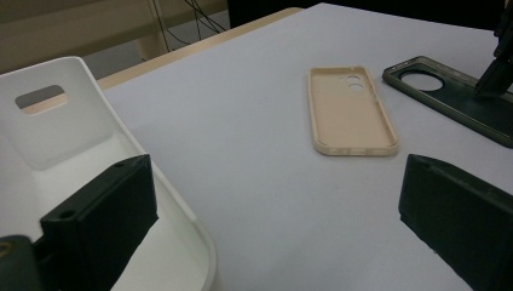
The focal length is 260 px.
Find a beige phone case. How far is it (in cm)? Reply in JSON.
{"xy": [351, 112], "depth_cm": 31.5}
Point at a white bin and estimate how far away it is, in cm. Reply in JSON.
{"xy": [59, 127], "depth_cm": 26.2}
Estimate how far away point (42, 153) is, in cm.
26.3
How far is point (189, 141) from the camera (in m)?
0.296
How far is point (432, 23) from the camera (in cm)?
48.0
